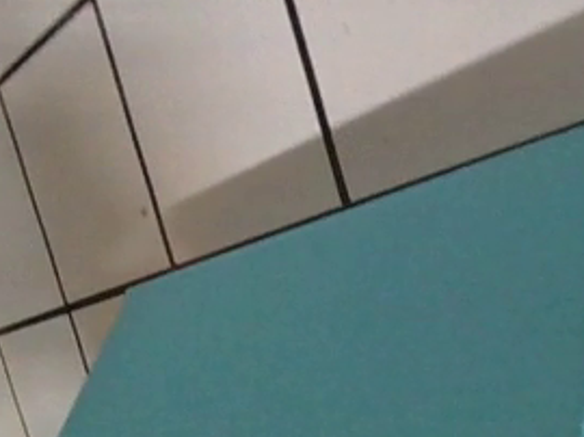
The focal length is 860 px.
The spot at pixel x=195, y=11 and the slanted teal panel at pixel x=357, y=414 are 163 mm apart.
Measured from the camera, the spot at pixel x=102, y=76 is 327 mm away.
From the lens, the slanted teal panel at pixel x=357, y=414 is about 148 mm away.
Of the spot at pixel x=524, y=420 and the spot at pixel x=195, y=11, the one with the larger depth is the spot at pixel x=195, y=11.
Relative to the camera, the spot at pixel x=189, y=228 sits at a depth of 302 mm.
